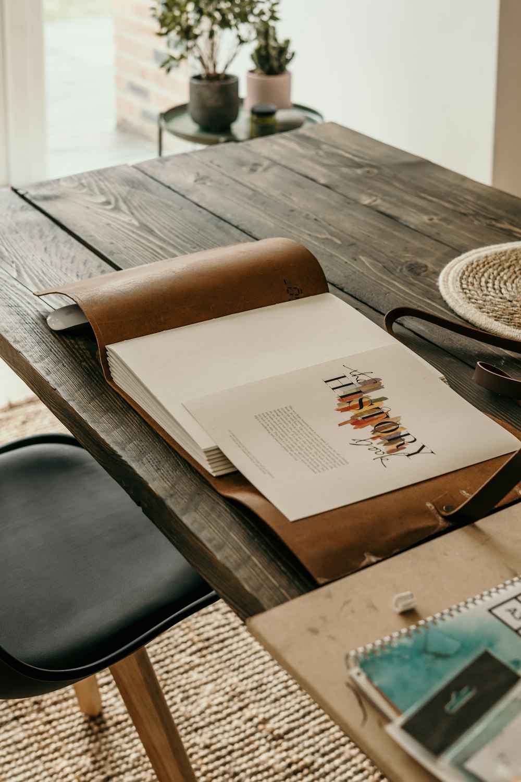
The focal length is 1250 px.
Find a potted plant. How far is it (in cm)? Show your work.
Location: (269, 70)
Endpoints: (269, 20), (269, 102)
Span in pixels = 102 − 20 = 82 px
True span ≈ 21.8 cm
Depth = focal length × true span ÷ span in pixels = 1250 × 21.8 ÷ 82 = 332.3 cm
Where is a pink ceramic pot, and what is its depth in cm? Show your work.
Location: (268, 90)
Endpoints: (246, 90), (290, 89)
Span in pixels = √((290 − 246)² + (90 − 89)²) = 44 px
True span ≈ 11.8 cm
Depth = focal length × true span ÷ span in pixels = 1250 × 11.8 ÷ 44 = 335.2 cm
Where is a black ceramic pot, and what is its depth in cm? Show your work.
Location: (214, 101)
Endpoints: (212, 132), (215, 80)
Span in pixels = √((215 − 212)² + (132 − 80)²) = 52 px
True span ≈ 13.4 cm
Depth = focal length × true span ÷ span in pixels = 1250 × 13.4 ÷ 52 = 322.1 cm
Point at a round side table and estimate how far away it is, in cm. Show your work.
Location: (237, 127)
Endpoints: (158, 129), (323, 118)
Span in pixels = √((323 − 158)² + (129 − 118)²) = 165 px
True span ≈ 43.1 cm
Depth = focal length × true span ÷ span in pixels = 1250 × 43.1 ÷ 165 = 326.5 cm
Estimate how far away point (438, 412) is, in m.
1.770
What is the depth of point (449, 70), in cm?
339.8
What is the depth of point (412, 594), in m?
1.615
